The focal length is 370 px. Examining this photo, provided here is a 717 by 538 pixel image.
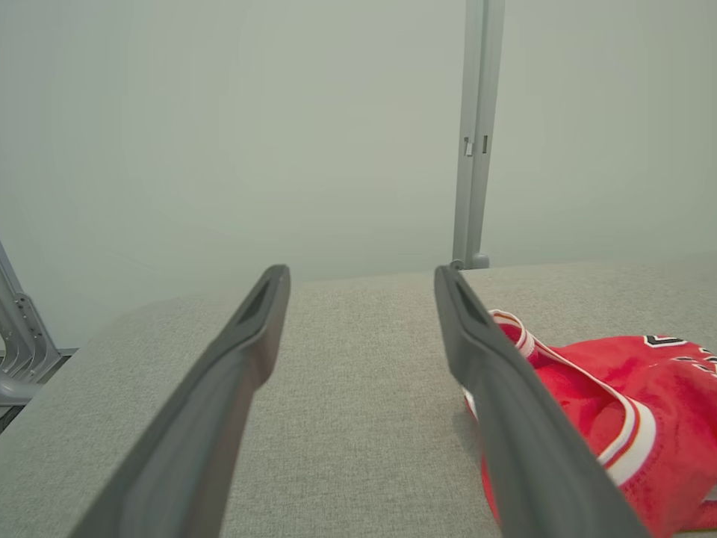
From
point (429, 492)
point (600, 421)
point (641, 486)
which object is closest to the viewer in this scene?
point (641, 486)

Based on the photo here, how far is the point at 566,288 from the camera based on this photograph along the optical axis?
44.6 centimetres

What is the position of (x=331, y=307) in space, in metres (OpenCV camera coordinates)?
(-0.031, 0.046, 0.440)

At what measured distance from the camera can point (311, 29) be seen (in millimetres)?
610

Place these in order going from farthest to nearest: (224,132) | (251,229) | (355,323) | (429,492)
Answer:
(251,229) → (224,132) → (355,323) → (429,492)

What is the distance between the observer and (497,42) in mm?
649

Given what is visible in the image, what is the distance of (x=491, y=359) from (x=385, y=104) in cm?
67.9

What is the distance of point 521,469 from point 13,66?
92.2 centimetres

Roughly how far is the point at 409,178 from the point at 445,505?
24.01 inches

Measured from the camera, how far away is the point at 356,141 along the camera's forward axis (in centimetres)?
70.1

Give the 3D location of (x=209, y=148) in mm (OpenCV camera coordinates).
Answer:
(-286, -233, 688)

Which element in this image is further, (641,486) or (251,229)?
(251,229)

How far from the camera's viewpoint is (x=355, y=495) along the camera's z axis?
0.239 meters

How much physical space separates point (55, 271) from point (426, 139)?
0.851m

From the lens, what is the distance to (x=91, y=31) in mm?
584

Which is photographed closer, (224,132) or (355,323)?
(355,323)

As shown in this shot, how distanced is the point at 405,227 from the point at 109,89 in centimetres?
62.2

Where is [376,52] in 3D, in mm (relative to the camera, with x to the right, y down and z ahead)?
(34, -386, 634)

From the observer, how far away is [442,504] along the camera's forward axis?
0.232 metres

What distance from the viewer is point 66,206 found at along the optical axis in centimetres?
71.7

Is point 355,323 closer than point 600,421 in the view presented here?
No

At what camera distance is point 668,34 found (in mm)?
654

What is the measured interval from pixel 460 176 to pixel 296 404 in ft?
1.954
